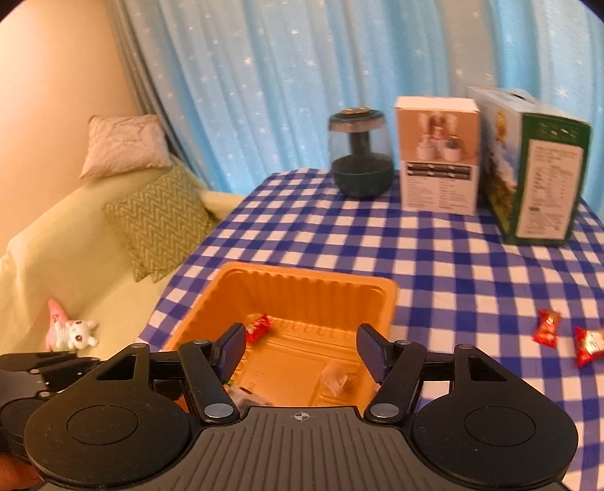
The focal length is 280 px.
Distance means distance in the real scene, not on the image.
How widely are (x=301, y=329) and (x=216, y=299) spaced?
4.16 inches

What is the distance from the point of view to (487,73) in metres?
0.383

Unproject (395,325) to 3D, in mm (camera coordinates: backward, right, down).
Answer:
(-301, 105, 72)

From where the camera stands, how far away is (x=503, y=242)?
350mm

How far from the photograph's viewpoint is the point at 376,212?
18.98 inches

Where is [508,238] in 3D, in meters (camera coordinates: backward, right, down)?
(-0.335, 0.306, -0.034)

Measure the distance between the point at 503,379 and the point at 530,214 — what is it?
368 millimetres

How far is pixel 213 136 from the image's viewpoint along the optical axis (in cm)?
110.0

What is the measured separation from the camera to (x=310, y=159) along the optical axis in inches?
36.55

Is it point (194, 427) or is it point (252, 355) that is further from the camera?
point (252, 355)

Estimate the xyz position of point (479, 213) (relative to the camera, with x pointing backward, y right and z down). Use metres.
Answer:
(-0.414, 0.307, -0.083)

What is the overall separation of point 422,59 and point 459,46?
183mm

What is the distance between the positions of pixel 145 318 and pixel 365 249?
85.0cm

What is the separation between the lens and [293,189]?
62.3 centimetres

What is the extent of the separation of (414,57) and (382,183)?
0.405 metres

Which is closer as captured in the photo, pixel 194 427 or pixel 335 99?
pixel 194 427

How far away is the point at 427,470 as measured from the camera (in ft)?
0.123

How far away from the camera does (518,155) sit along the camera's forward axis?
262mm

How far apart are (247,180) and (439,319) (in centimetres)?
107.7

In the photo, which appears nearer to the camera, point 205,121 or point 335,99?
point 335,99

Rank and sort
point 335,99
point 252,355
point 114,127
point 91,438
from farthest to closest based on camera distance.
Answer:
point 114,127, point 335,99, point 252,355, point 91,438

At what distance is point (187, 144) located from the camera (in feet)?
3.971

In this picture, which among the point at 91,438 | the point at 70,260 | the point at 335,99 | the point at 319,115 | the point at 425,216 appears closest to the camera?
the point at 91,438
